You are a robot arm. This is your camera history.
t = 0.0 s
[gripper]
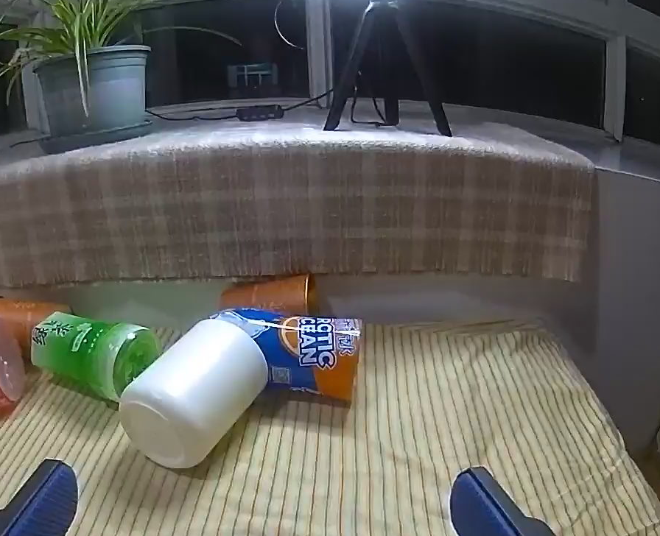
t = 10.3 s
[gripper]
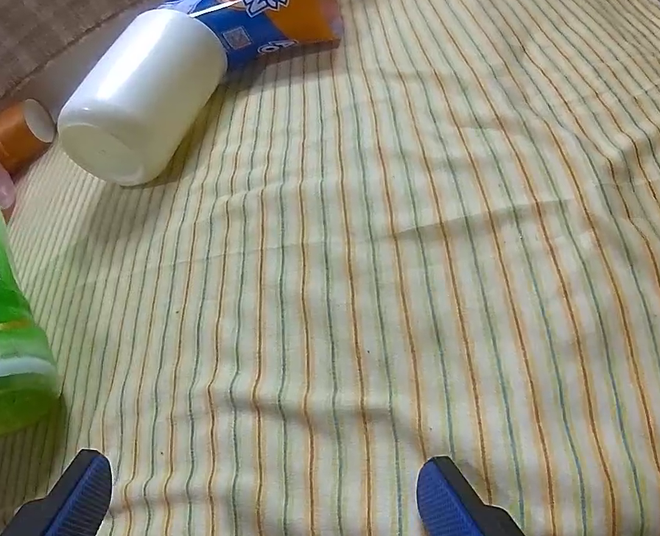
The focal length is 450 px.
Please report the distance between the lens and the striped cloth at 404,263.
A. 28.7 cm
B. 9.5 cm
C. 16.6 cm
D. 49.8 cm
C.
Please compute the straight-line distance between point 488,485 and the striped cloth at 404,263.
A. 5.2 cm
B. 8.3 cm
B.
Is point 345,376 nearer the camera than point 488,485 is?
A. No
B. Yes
A.
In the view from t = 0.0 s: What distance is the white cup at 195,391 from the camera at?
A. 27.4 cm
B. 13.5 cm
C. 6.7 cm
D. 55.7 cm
A.
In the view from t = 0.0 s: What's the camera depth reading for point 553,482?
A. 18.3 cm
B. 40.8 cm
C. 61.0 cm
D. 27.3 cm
D.
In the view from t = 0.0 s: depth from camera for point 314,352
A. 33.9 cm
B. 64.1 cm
A.
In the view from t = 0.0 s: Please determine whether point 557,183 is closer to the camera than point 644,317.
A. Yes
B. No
A.
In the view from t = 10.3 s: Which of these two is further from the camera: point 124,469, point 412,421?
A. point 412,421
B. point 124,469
B.
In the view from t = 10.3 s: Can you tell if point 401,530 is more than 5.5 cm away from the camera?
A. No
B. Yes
B.
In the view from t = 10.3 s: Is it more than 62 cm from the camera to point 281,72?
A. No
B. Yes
A.
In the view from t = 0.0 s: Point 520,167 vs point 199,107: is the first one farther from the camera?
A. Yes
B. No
B.
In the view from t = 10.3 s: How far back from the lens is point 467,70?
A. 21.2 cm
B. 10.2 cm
A.
